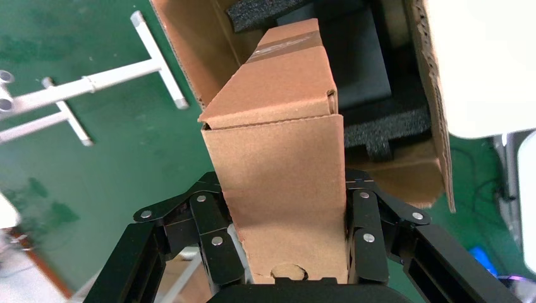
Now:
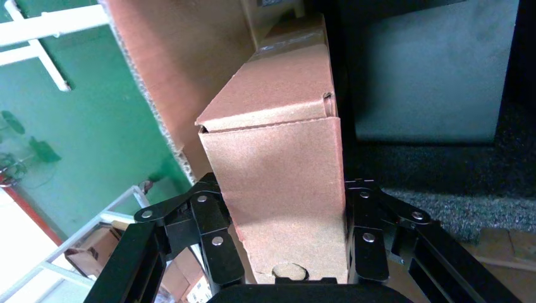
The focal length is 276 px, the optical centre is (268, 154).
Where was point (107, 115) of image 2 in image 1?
[124, 164]
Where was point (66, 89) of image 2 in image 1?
[89, 144]
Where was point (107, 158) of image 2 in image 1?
[124, 205]
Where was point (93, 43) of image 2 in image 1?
[112, 103]
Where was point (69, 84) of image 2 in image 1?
[92, 139]
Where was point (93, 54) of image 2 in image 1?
[112, 112]
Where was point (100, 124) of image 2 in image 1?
[117, 173]
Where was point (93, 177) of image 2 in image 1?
[110, 227]
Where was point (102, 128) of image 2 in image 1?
[119, 177]
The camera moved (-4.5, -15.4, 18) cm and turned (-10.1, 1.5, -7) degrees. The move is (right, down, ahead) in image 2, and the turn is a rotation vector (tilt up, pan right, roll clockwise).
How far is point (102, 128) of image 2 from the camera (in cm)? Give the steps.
Match in image 1: (119, 177)
Lens distortion: small
Corrected for the turn = (119, 177) rotated by (10.1, -1.5, 7) degrees = (110, 109)
Parallax in y = 109 - 128 = -19 px
Pixels from centre = 109 - 154 = -45 px
Depth = (focal length × move down - pixels from centre × move ahead) / parallax = (276 × (-15.4) - (-45) × 18) / (-19) = (-4250.4 - (-810)) / (-19) = -3440.4 / (-19) = 181.1 cm
